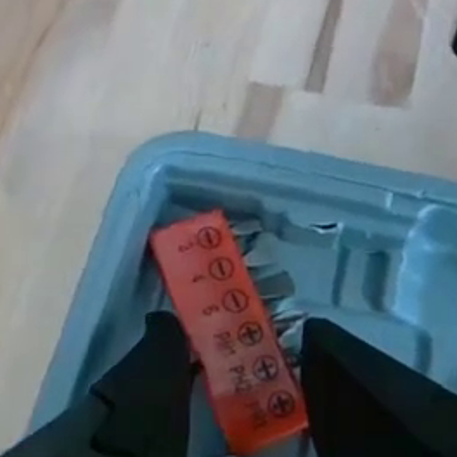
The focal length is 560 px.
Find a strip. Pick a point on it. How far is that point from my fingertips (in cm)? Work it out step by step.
Where the fingertips would meet: pixel (254, 345), depth ≈ 10.9 cm
Strip: pixel (251, 407), depth ≈ 10.6 cm
Forward = object depth − fingertip depth = 10.6 − 10.9 = -0.3 cm
Right of the fingertips ≈ -0.1 cm
Down from the fingertips ≈ 1.1 cm
Distance = √(forward² + right² + down²) = √((-0.3)² + (-0.1)² + 1.1²) = 1.1 cm
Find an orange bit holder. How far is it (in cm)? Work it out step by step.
Position in the image: (225, 326)
Edge pixels: (181, 221), (274, 444)
Apparent size = √((274 − 181)² + (444 − 221)²) = 242 px
Actual size ≈ 4.8 cm
Distance from the camera = focal length × actual size ÷ apparent size = 560 × 4.8 ÷ 242 = 11.1 cm
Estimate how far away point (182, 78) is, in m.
0.157
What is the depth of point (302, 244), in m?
0.126
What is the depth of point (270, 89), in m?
0.153
